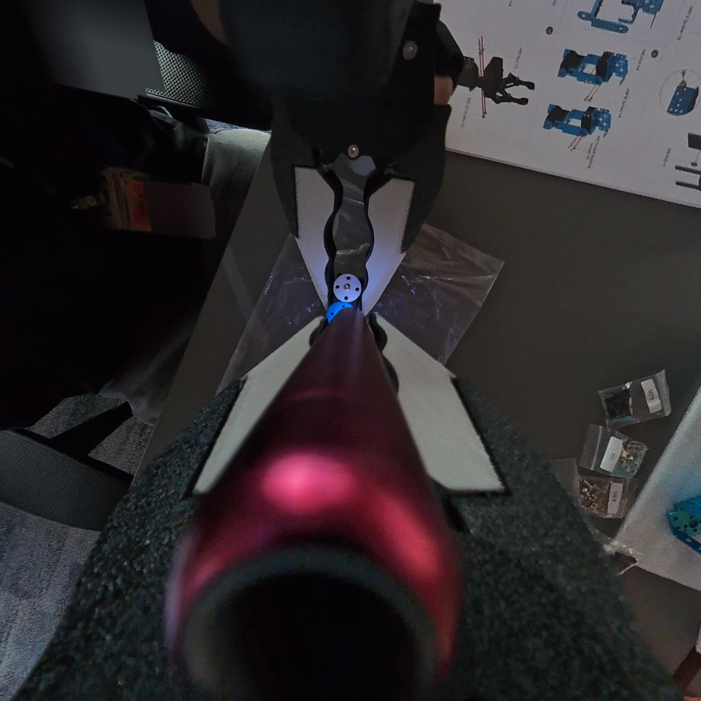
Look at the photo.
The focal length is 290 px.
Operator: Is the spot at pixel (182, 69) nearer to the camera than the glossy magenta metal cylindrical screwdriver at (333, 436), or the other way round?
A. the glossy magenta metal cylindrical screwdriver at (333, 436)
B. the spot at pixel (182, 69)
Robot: A.
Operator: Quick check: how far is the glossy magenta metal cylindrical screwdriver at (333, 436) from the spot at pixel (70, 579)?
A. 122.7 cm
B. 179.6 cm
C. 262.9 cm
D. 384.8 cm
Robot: B.
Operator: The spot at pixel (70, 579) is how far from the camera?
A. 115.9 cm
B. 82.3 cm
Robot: A.
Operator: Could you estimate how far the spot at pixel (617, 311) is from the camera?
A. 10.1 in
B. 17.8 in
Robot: A.
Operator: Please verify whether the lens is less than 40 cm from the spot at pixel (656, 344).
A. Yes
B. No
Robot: A.
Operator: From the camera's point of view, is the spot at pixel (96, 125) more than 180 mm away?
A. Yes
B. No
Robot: A.
